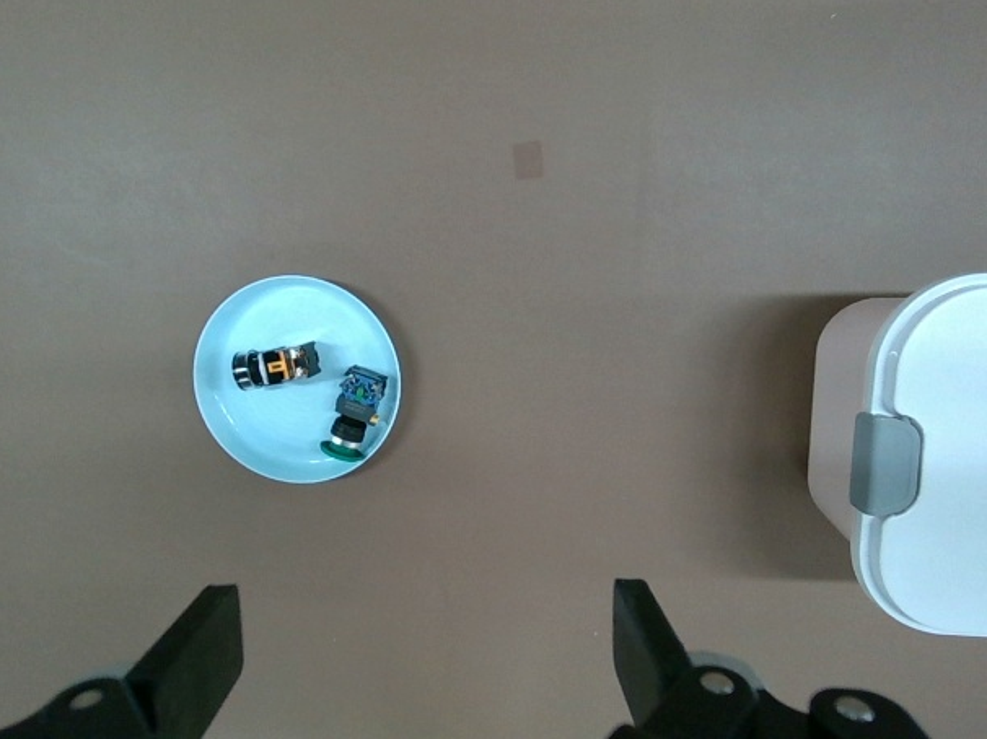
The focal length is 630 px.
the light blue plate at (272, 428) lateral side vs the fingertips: left
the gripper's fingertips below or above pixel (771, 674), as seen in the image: above
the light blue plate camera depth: 57 centimetres
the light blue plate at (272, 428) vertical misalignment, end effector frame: down by 4 centimetres
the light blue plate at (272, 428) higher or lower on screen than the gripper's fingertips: higher
